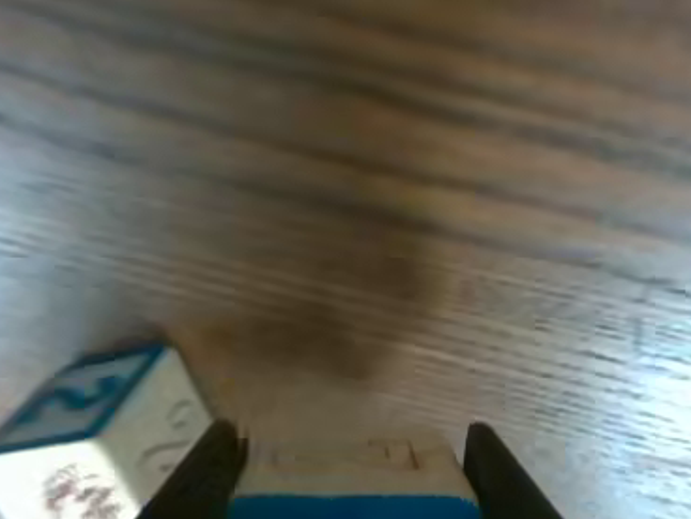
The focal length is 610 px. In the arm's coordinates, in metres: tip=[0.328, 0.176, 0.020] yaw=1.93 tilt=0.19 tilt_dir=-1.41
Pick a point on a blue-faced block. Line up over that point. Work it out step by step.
Blue-faced block: pixel (352, 518)
Where the gripper would land: (373, 363)
Offset right in the picture ~ 0.004 m
Offset up in the picture ~ 0.011 m, ignoring height (the point only appears below the landing spot because of the viewpoint)
Picture right, in the arm's axes = (cos(yaw), sin(yaw)) = (cos(1.93), sin(1.93)) = (-0.352, 0.936)
Picture up, in the arm's axes = (-sin(yaw), cos(yaw)) = (-0.936, -0.352)
Move = offset right * picture right + offset up * picture up = 0.004 * (-0.352, 0.936) + 0.011 * (-0.936, -0.352) = (-0.012, 0.000) m
Goal = tip + move = (0.328, 0.176) + (-0.012, 0.000) = (0.316, 0.176) m
Length of the move = sqrt((-0.012)**2 + 0.000**2) = 0.012 m
Lined up already (within 0.02 m)? 0.012 < 0.02, so yes
